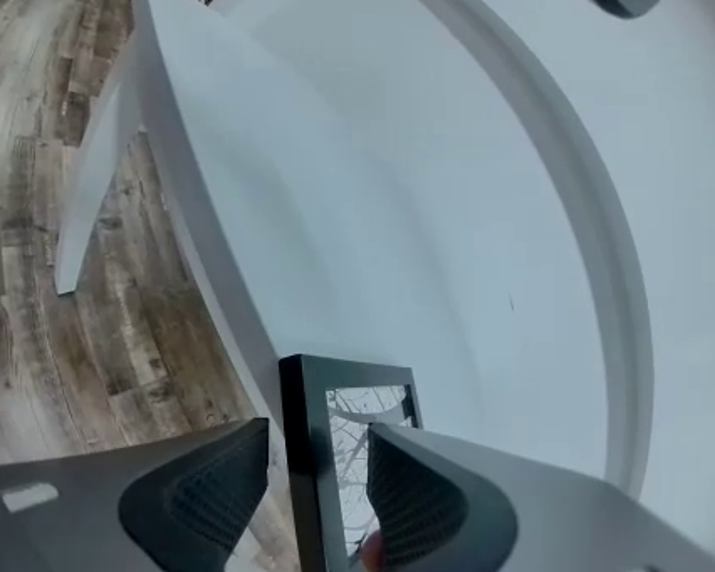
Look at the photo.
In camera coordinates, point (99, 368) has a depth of 18.3 inches.
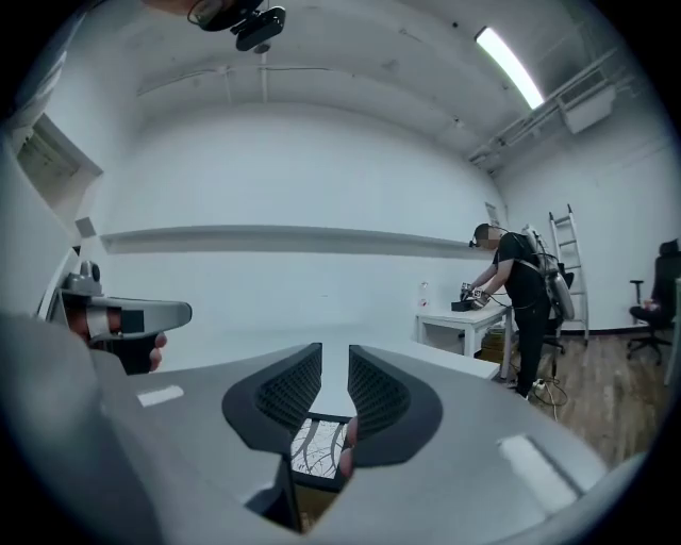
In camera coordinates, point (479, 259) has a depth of 68.0 inches.
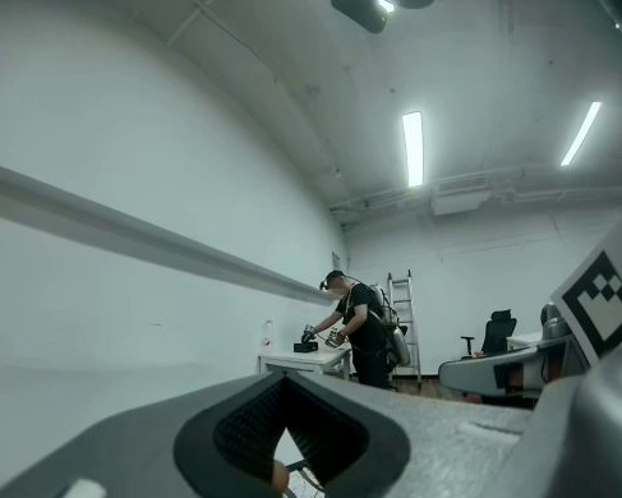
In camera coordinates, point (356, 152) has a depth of 102.9 inches.
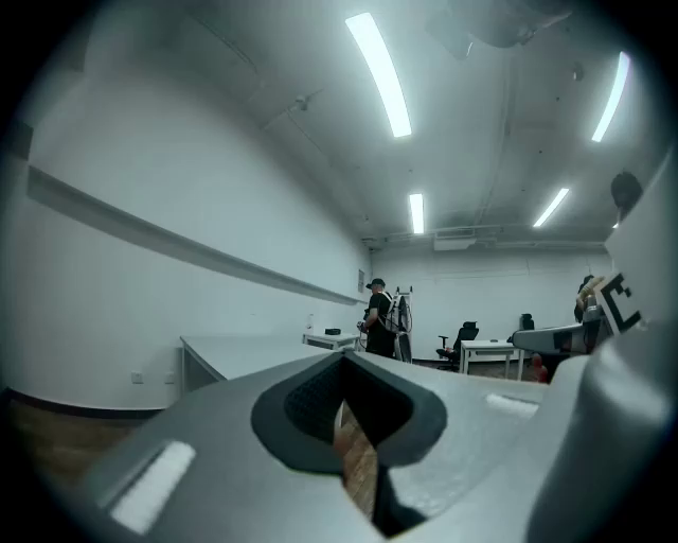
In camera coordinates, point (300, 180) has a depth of 80.2 inches.
